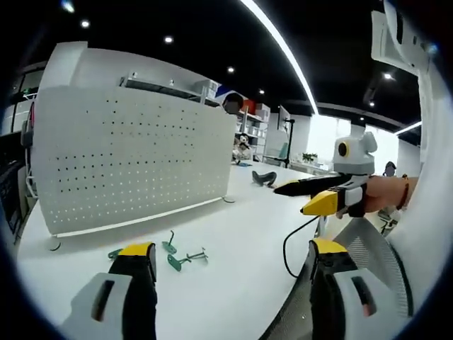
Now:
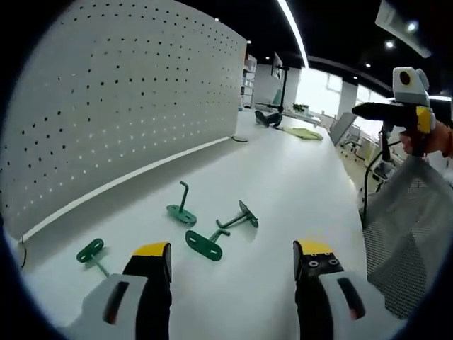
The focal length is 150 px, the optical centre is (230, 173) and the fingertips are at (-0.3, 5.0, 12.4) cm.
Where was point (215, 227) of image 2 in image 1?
[185, 257]
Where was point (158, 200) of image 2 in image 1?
[155, 238]
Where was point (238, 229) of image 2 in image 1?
[198, 261]
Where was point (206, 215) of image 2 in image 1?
[184, 251]
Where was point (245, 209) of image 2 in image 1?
[204, 250]
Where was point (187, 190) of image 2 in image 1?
[173, 235]
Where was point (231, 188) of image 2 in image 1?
[210, 239]
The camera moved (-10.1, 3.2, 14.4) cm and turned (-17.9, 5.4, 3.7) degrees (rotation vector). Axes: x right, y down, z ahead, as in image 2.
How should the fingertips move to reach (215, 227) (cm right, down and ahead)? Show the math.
In image 1: (185, 257)
Lens distortion: too large to triangulate
Depth: about 17.7 cm
Right of the camera: about -1.8 cm
Down from the camera: about 6.6 cm
From the fingertips = (right, down, depth) - fingertips = (-1.8, 6.6, 17.7) - (-0.3, 5.0, 12.4) = (-1.5, 1.6, 5.3) cm
Would the fingertips close on that exact spot? no
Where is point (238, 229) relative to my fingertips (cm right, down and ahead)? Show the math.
In image 1: (198, 261)
Lens distortion: too large to triangulate
Depth: about 17.8 cm
Right of the camera: about 1.1 cm
Down from the camera: about 7.0 cm
From the fingertips = (right, down, depth) - fingertips = (1.1, 7.0, 17.8) - (-0.3, 5.0, 12.4) = (1.4, 2.0, 5.4) cm
Would the fingertips close on that exact spot? no
